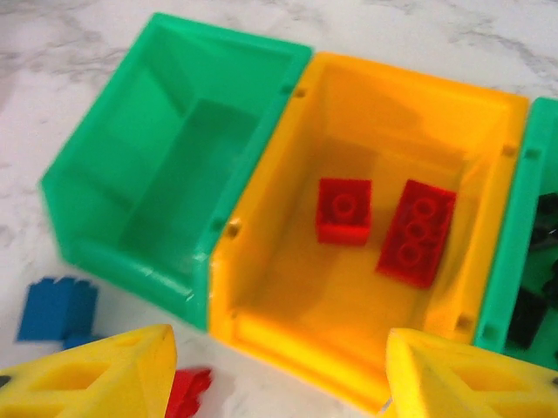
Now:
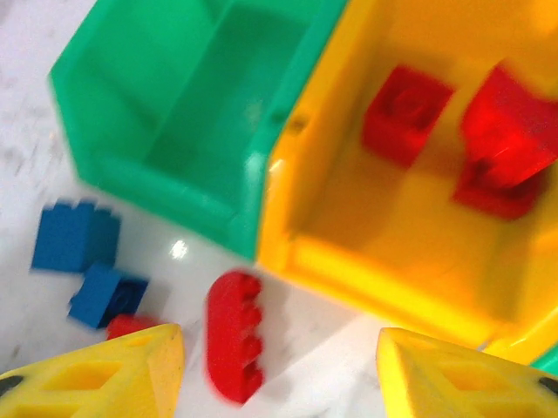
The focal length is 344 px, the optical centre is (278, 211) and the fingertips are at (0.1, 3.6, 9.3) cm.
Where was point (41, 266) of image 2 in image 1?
[26, 336]
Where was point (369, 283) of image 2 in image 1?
[297, 354]
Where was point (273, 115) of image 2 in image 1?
[214, 222]
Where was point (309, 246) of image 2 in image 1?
[248, 321]
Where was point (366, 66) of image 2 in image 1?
[301, 164]
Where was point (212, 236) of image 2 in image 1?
[173, 310]
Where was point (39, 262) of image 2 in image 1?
[25, 333]
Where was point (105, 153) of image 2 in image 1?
[85, 239]
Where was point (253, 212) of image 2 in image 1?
[203, 294]
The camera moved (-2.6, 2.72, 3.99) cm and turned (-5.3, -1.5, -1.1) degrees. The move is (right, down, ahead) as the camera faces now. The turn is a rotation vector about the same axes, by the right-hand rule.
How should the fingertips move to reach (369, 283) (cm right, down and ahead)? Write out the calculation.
Match in image 1: (297, 354)
Lens distortion: small
Corrected for the turn = (297, 354) rotated by (5.3, 1.5, 1.1) degrees = (303, 319)
Shift in x = 303 − 369 = -66 px
Pixels from centre = 303 − 278 = 25 px
Depth = (focal length × move right − pixels from centre × move ahead) / shift = (344 × (-2.6) − 25 × 3.99) / (-66) = (-894.4 − 99.75) / (-66) = -994.15 / (-66) = 15.1 cm
Right of the camera = (x − centre x) × depth / focal length = (369 − 278) × 15.1 / 344 = 4.0 cm
Down from the camera = (y − centre y) × depth / focal length = (283 − 211) × 15.1 / 344 = 3.2 cm
Offset = (right, down, depth) − fingertips = (4.0, 3.2, 15.1) − (0.1, 3.6, 9.3) = (3.9, -0.4, 5.8) cm
Between the fingers? no
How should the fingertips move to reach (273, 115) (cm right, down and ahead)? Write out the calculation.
Match in image 1: (214, 222)
Lens distortion: small
Corrected for the turn = (214, 222) rotated by (5.3, 1.5, 1.1) degrees = (223, 189)
Shift in y = 189 − 115 = 74 px
Pixels from centre = 189 − 211 = -22 px
Depth = (focal length × move down − pixels from centre × move ahead) / shift = (344 × 2.72 − (-22) × 3.99) / 74 = (935.68 − (-87.78)) / 74 = 1023.46 / 74 = 13.8 cm
Right of the camera = (x − centre x) × depth / focal length = (273 − 278) × 13.8 / 344 = -0.2 cm
Down from the camera = (y − centre y) × depth / focal length = (115 − 211) × 13.8 / 344 = -3.9 cm
Offset = (right, down, depth) − fingertips = (-0.2, -3.9, 13.8) − (0.1, 3.6, 9.3) = (-0.3, -7.5, 4.5) cm
Between the fingers? no
